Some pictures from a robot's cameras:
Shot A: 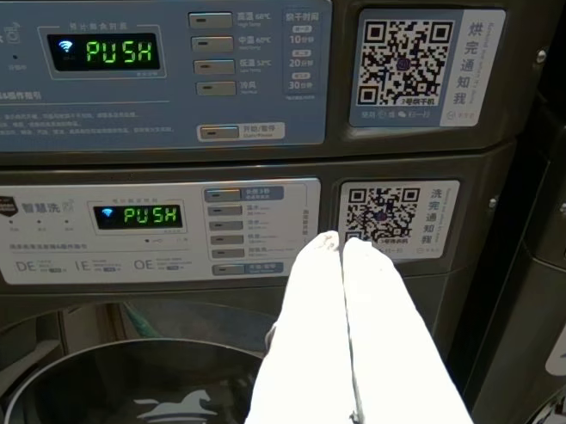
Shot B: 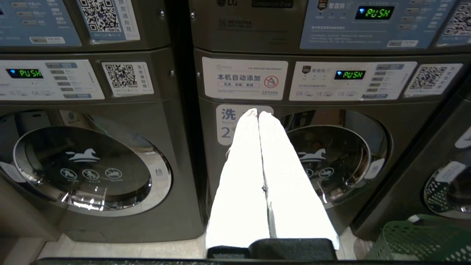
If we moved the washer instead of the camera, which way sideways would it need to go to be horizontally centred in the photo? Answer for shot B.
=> right
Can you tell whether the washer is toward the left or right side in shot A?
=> left
